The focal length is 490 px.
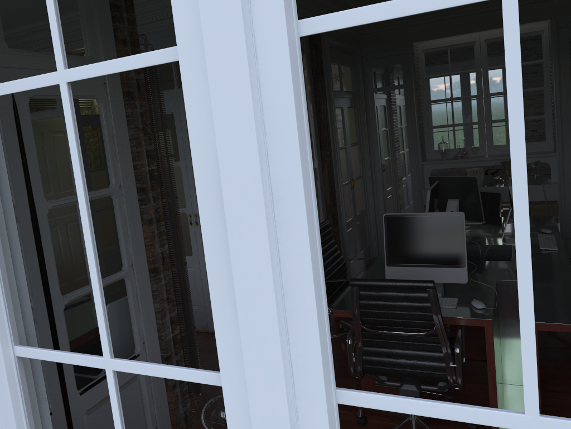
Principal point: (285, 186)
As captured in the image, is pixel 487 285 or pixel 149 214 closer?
pixel 149 214

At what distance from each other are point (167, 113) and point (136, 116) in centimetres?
186

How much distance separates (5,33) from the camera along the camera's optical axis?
184 inches

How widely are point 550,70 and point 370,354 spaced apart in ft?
15.0

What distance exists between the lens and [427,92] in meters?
6.33

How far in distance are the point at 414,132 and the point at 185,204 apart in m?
3.07

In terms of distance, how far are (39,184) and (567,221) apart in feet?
17.9

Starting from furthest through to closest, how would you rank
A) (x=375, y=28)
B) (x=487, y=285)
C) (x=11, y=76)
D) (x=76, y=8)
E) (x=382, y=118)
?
1. (x=382, y=118)
2. (x=375, y=28)
3. (x=76, y=8)
4. (x=487, y=285)
5. (x=11, y=76)

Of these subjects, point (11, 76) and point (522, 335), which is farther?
point (11, 76)

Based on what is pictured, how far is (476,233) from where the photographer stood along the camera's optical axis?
14.0 ft

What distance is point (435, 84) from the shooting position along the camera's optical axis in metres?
6.27

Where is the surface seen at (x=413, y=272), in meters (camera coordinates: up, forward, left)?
(-0.52, 3.01, -0.78)

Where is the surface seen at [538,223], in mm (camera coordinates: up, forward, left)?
(-326, 4371, -2239)

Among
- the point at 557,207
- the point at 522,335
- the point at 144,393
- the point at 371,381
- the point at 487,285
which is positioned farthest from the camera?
the point at 557,207

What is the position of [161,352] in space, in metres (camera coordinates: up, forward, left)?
(-0.92, 2.76, 0.69)

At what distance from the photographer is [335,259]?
4.00 meters

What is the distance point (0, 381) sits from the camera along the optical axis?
107cm

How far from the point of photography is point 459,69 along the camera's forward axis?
612cm

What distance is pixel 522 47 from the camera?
5797 mm

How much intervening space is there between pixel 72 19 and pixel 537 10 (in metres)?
4.77

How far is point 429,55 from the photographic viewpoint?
6248 mm

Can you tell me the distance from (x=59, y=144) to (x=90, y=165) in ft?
0.63
